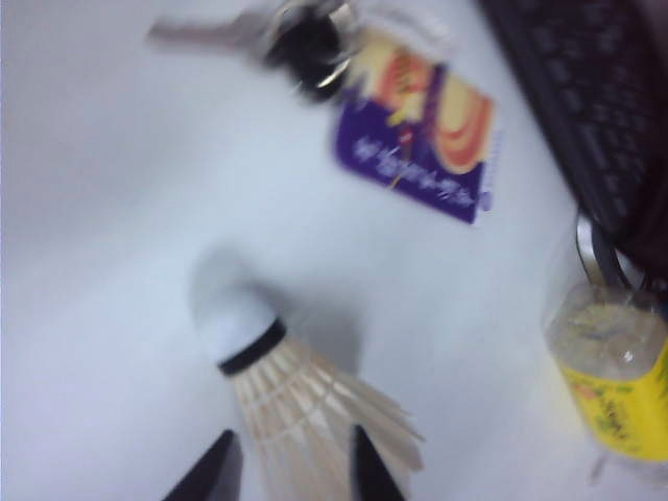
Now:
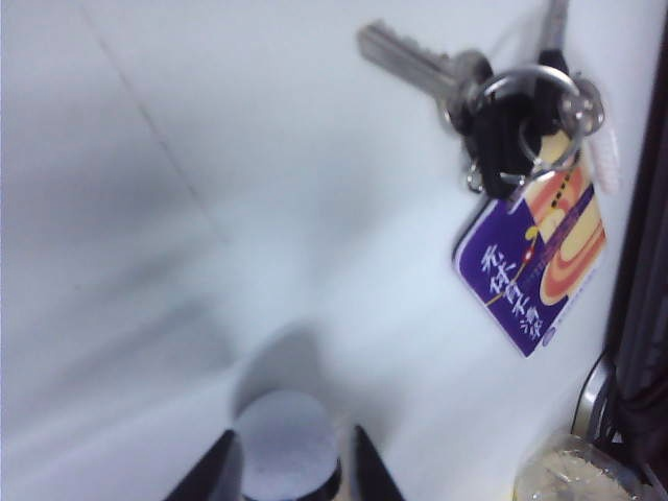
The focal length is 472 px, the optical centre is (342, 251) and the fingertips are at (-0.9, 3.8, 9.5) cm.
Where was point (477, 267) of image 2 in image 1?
[356, 161]
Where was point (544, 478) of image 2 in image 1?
[572, 332]
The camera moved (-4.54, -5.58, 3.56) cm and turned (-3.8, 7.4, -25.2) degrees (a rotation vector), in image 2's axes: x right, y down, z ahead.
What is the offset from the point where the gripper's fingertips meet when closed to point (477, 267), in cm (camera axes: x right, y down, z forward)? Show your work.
Same point in image 1: (356, 161)
Lens distortion: small
Corrected for the turn = (356, 161) rotated by (3.8, -7.4, 25.2) degrees = (341, 131)
Disparity in x = 341 − 477 = -136 px
Pixels from centre = 341 − 342 = -1 px
Depth = (focal length × move right − pixels from centre × move ahead) ÷ disparity = (472 × (-4.54) − (-1) × 3.56) ÷ (-136) = (-2142.88 − (-3.56)) ÷ (-136) = -2139.32 ÷ (-136) = 15.7 cm
Right of the camera = (x − centre x) × depth ÷ focal length = (477 − 342) × 15.7 ÷ 472 = 4.5 cm
Down from the camera = (y − centre y) × depth ÷ focal length = (267 − 251) × 15.7 ÷ 472 = 0.5 cm
From the fingertips = (right, down, depth) − fingertips = (4.5, 0.5, 15.7) − (-0.9, 3.8, 9.5) = (5.4, -3.3, 6.2) cm
Between the fingers? no
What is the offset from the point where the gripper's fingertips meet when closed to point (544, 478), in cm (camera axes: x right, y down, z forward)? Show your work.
Same point in image 1: (572, 332)
Lens distortion: small
Corrected for the turn = (572, 332) rotated by (3.8, -7.4, 25.2) degrees = (454, 370)
Disparity in y = 370 − 478 = -108 px
Pixels from centre = 370 − 251 = 119 px
Depth = (focal length × move down − pixels from centre × move ahead) ÷ disparity = (472 × (-5.58) − 119 × 3.56) ÷ (-108) = (-2633.76 − 423.64) ÷ (-108) = -3057.4 ÷ (-108) = 28.3 cm
Right of the camera ≈ 11.9 cm
Down from the camera ≈ 13.4 cm
From the fingertips = (right, down, depth) − fingertips = (11.9, 13.4, 28.3) − (-0.9, 3.8, 9.5) = (12.8, 9.6, 18.8) cm
Between the fingers? no
